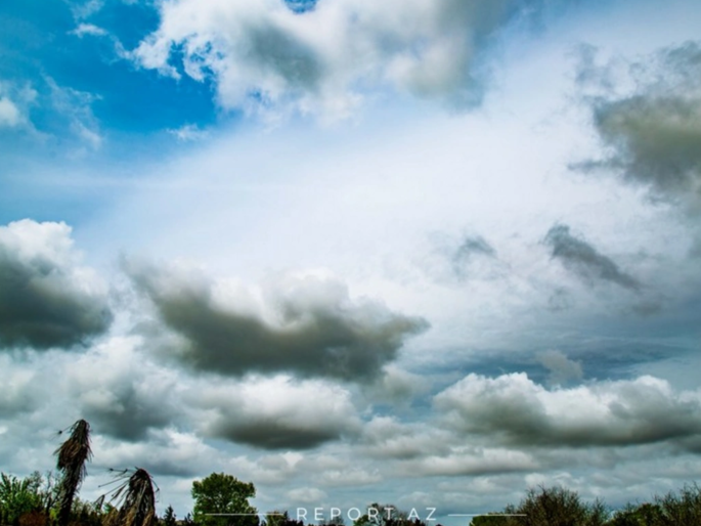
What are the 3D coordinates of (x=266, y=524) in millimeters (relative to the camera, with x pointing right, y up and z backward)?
(-7126, -22234, -50986)

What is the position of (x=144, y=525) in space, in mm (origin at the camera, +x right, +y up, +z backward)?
(-2752, -3509, -8061)

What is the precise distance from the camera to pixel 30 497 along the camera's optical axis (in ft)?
129

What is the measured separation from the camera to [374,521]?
6069cm

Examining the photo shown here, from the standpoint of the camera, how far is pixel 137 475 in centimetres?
826

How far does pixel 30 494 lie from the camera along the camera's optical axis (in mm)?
40331

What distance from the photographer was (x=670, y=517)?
143ft

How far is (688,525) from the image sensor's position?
4063 cm

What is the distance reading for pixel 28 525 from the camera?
31014 mm

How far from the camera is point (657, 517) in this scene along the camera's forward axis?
44.0m

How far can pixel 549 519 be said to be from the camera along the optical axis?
4654 cm

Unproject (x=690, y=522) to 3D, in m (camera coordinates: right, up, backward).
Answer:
(23.52, -17.91, -40.60)

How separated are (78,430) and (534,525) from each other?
38375 mm
